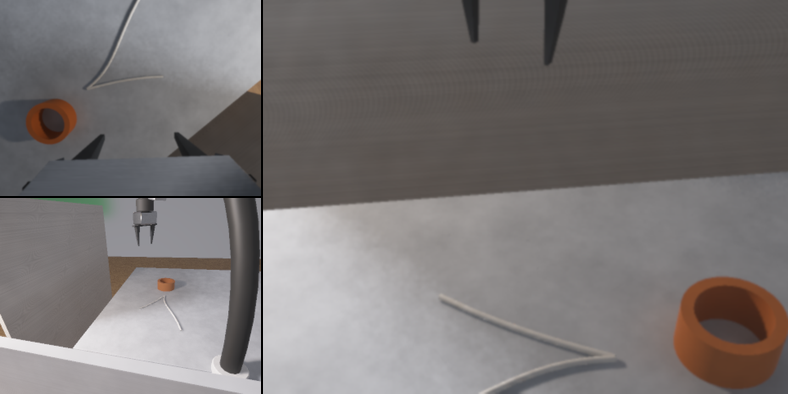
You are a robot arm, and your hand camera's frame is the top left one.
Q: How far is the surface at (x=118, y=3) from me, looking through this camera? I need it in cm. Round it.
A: Approximately 41 cm
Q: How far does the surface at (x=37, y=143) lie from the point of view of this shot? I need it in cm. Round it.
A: Approximately 49 cm
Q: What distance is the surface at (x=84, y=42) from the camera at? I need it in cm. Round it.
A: Approximately 43 cm
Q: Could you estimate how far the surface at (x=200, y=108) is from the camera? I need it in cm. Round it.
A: Approximately 45 cm
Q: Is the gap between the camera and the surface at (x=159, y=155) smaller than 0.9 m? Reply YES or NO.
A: YES
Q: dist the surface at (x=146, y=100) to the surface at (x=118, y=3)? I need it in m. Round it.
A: Approximately 0.24 m
